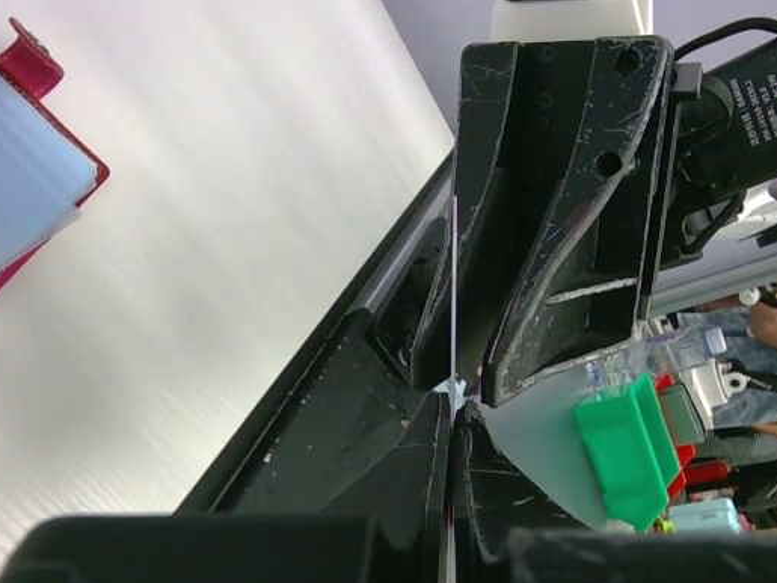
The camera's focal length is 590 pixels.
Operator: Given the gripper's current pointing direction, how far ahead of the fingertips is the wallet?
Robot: 12.6 centimetres
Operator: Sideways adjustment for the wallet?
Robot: left: 17.7 centimetres
